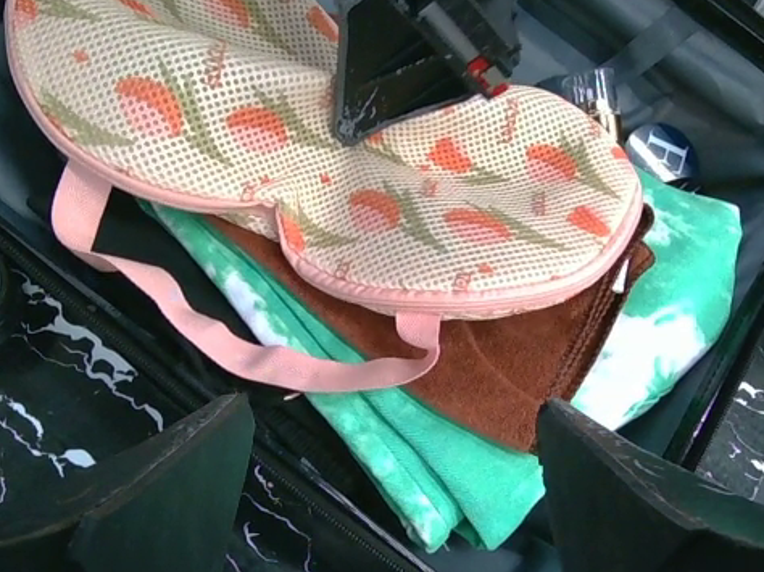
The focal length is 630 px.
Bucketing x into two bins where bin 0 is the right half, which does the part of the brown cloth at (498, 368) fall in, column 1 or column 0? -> column 0
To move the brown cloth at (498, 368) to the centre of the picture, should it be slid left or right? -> left
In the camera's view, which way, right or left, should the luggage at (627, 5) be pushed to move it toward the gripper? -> left
